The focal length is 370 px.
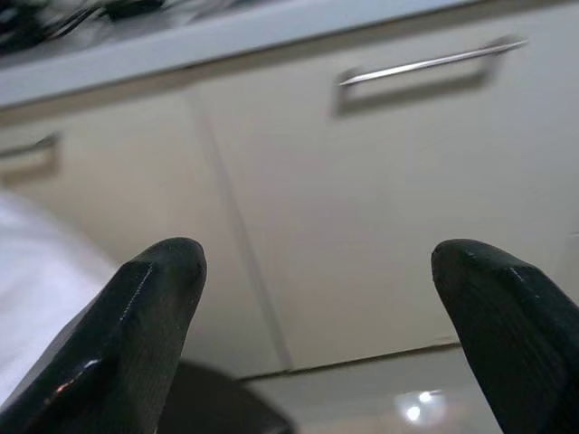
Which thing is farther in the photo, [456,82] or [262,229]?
[262,229]

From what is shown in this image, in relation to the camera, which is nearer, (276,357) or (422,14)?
(422,14)

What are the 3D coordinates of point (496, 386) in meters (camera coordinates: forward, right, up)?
(0.074, 0.041, -0.034)

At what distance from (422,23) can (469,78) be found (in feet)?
0.310

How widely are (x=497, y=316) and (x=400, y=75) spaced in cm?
42.2

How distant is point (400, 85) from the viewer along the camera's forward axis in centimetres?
44.6

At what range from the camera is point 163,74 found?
0.440 m

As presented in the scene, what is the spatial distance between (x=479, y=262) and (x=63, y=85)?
0.508m

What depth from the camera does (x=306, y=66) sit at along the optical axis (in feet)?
1.410

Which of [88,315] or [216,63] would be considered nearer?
[88,315]

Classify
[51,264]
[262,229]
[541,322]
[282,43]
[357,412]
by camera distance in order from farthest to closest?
[357,412] > [262,229] > [282,43] > [51,264] > [541,322]

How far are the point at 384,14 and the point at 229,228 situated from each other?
368 millimetres

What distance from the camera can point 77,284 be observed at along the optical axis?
1.076 ft

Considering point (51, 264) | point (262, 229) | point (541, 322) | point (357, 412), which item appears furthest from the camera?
point (357, 412)

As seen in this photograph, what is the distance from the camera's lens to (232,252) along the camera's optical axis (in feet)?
2.055

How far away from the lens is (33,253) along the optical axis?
0.320 meters

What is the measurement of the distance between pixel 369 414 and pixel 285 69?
28.01 inches

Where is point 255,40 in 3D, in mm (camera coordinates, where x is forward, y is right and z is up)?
(409, -42, 197)

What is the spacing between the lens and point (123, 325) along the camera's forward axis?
6.0 cm

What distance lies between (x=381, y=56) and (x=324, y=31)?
0.236ft

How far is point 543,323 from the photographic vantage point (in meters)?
0.062

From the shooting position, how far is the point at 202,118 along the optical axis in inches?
18.65

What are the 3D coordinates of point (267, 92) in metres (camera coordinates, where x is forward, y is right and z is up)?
(0.450, -0.031, 0.152)
